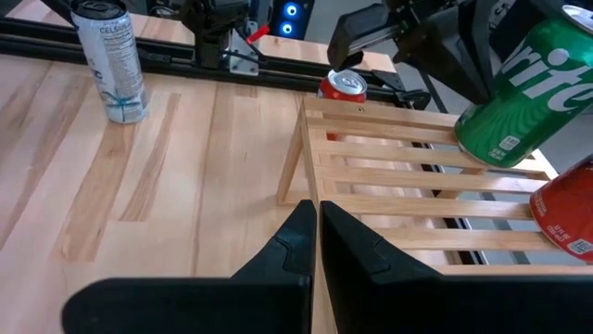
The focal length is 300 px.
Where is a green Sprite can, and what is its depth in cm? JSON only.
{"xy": [544, 77], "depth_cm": 20.0}
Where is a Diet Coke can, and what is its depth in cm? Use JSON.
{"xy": [561, 203], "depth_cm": 22.0}
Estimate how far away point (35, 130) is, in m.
0.396
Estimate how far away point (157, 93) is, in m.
0.488
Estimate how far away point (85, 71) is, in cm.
48.5
